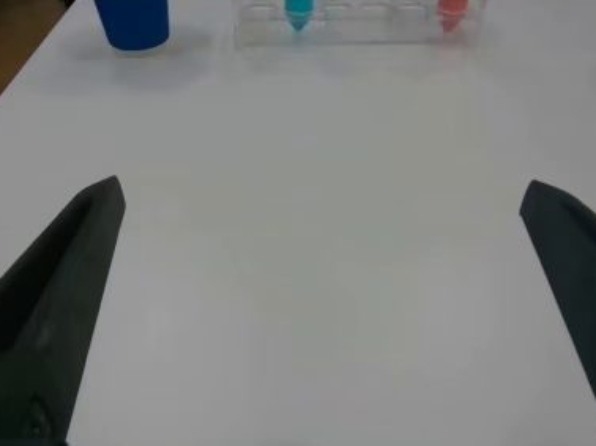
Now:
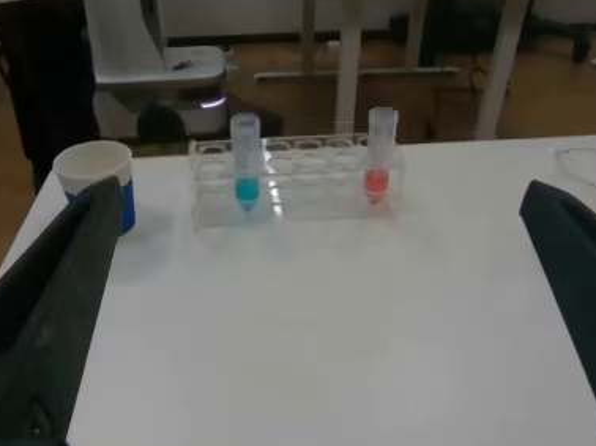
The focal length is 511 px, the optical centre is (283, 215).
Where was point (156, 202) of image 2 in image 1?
[194, 17]
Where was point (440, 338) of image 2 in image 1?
[528, 157]
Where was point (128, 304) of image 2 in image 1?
[156, 107]
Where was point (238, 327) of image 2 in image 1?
[282, 133]
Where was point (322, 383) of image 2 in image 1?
[380, 191]
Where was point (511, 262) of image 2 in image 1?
out of view
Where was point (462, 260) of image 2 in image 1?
[555, 88]
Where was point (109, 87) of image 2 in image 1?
out of view
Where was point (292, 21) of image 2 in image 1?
out of view
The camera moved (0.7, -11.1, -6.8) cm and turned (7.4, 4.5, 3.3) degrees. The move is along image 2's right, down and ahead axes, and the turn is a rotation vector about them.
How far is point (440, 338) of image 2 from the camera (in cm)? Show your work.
Same point in image 1: (528, 157)
Lens distortion: small
Without the rotation = (528, 157) rotated by (-7.4, -4.5, -3.3) degrees = (477, 212)
Parallax in y = 212 - 338 = -126 px
Pixels from centre = 212 - 215 = -3 px
Depth = (focal length * move down - pixels from centre * move ahead) / parallax = (511 * (-11.1) - (-3) * (-6.8)) / (-126) = (-5672.1 - 20.4) / (-126) = -5692.5 / (-126) = 45.2 cm
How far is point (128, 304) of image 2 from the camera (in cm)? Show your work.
Same point in image 1: (156, 107)
Lens distortion: small
Without the rotation = (156, 107) rotated by (-7.4, -4.5, -3.3) degrees = (111, 181)
Parallax in y = 181 - 304 = -123 px
Pixels from centre = 181 - 215 = -34 px
Depth = (focal length * move down - pixels from centre * move ahead) / parallax = (511 * (-11.1) - (-34) * (-6.8)) / (-123) = (-5672.1 - 231.2) / (-123) = -5903.3 / (-123) = 48.0 cm
